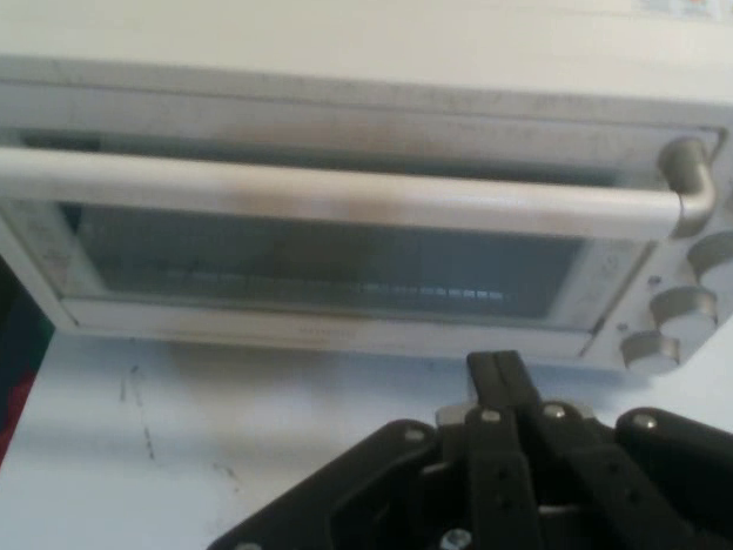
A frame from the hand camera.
The distance between the lens and the spot at pixel (80, 416) is 58 centimetres.
The distance between the lens and the spot at pixel (119, 350) is 61 centimetres.
The distance between the lens and the spot at pixel (222, 457) is 57 centimetres.
The distance between the lens and the spot at pixel (146, 237) is 47 centimetres.
